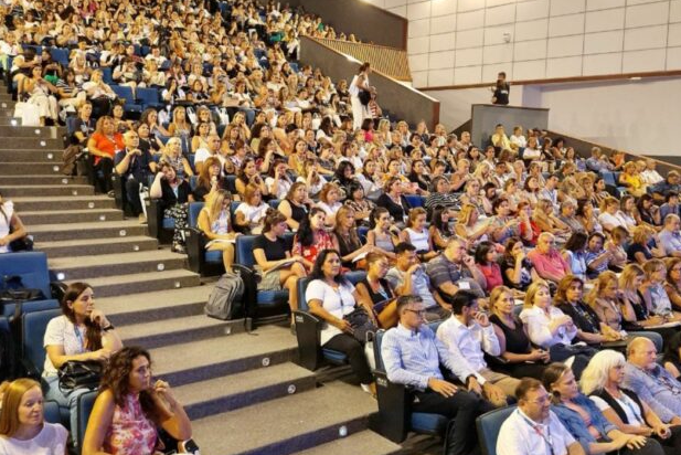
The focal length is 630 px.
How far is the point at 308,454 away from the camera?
335cm

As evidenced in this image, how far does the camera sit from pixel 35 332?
324 cm

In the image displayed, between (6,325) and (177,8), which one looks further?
(177,8)

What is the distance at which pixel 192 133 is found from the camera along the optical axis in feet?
23.9

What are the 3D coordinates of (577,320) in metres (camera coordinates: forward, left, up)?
(4.43, -1.66, -0.65)

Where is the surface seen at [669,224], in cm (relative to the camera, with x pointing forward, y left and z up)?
(682, -355, 3)

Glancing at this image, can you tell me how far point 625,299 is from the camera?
496cm

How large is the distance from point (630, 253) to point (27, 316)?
18.2 feet

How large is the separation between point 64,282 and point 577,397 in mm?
3354

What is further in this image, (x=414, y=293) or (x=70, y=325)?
(x=414, y=293)

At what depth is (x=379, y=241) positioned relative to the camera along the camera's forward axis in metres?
5.19

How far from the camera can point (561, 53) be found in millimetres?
11908

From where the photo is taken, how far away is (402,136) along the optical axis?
30.0 ft

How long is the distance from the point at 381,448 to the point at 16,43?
280 inches

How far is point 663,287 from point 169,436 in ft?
14.5

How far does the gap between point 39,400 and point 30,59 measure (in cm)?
634

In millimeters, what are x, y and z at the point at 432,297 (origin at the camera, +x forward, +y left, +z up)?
(4568, -661, -505)

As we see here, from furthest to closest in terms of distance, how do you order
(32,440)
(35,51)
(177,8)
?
1. (177,8)
2. (35,51)
3. (32,440)

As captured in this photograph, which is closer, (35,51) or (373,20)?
(35,51)

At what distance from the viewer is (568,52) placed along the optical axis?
38.7ft

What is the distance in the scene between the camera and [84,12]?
10.6 metres

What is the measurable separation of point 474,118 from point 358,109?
2220mm

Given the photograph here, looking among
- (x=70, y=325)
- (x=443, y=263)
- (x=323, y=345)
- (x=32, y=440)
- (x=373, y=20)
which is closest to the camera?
(x=32, y=440)
